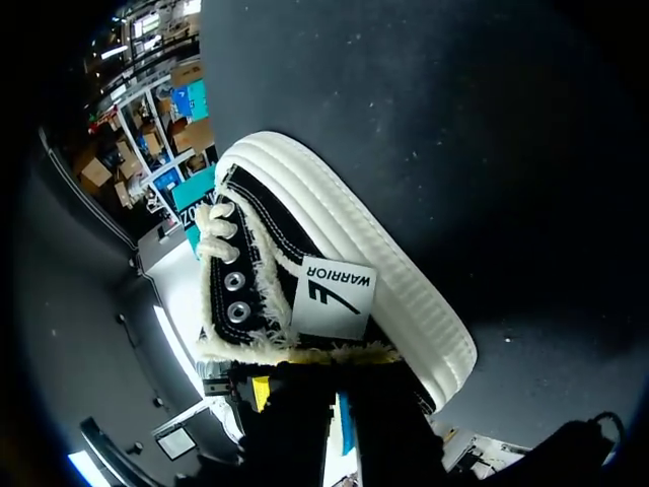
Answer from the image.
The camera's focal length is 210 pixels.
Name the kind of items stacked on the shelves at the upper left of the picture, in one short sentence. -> They are mostly boxes, many of them brown cardboard.
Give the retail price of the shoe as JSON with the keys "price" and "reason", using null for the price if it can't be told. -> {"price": null, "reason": "The photo doesn't show what the shoe costs."}
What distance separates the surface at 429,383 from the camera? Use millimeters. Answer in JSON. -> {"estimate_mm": 83}
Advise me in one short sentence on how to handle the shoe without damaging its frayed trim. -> Hold it by the thick rubber sole and avoid pulling on the loose threads.
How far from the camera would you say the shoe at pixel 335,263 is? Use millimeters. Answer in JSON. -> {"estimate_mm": 102}
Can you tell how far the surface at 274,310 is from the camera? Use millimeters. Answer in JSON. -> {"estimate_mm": 98}
